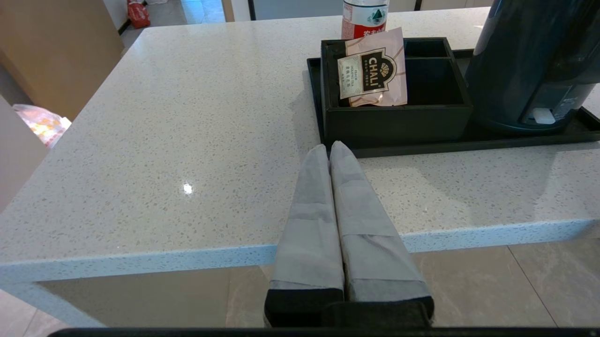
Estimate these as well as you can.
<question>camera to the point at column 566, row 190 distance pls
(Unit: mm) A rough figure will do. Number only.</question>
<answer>336</answer>
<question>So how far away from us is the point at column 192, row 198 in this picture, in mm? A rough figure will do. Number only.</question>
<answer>345</answer>
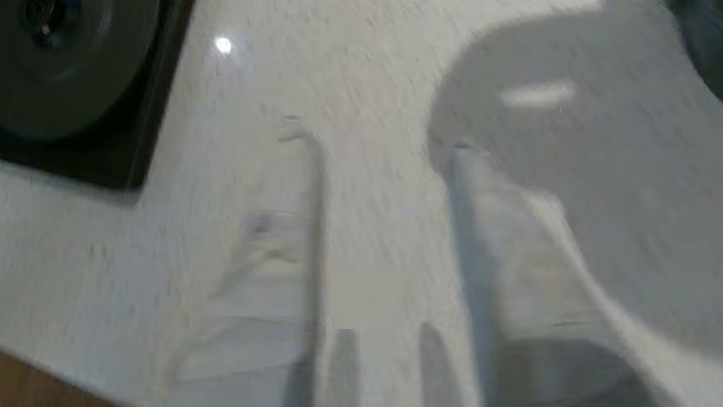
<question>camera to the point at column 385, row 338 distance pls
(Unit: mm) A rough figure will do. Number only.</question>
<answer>254</answer>
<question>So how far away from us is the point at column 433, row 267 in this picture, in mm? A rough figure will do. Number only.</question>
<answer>251</answer>
